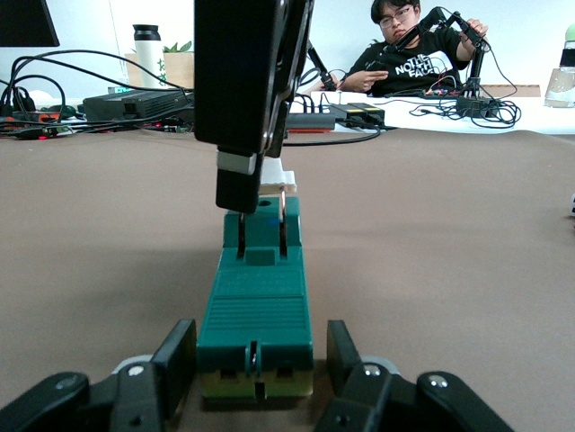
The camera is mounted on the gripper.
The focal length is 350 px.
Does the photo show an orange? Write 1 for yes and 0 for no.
0

